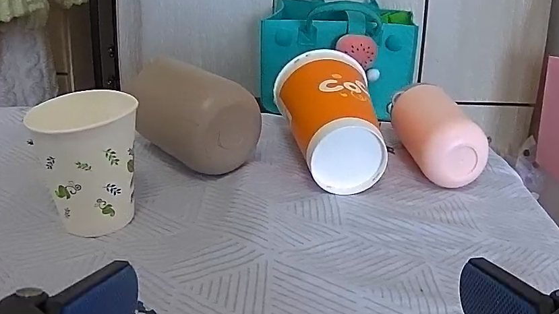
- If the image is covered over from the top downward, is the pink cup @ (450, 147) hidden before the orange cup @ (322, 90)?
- No.
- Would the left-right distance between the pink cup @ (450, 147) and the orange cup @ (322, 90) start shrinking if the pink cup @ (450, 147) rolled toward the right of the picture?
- No.
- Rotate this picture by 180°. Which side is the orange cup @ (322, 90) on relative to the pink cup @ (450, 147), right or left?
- Right.
